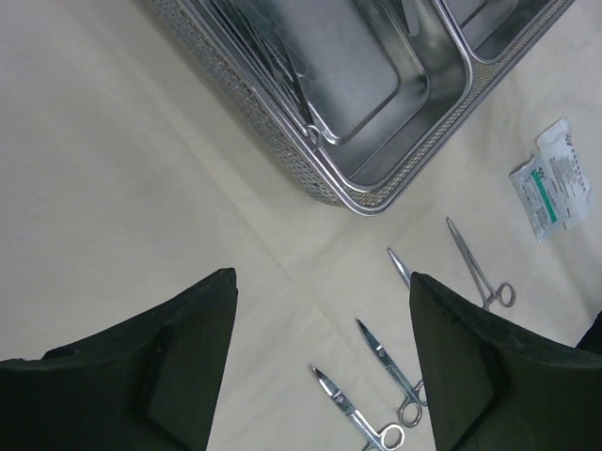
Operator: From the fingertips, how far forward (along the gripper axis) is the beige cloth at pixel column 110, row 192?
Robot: 10.2 cm.
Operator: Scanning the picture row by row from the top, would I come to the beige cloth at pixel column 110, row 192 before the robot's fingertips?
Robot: Yes.
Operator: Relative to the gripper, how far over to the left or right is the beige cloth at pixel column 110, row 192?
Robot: Left by 13.7 cm.
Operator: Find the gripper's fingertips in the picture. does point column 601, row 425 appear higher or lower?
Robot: Lower.
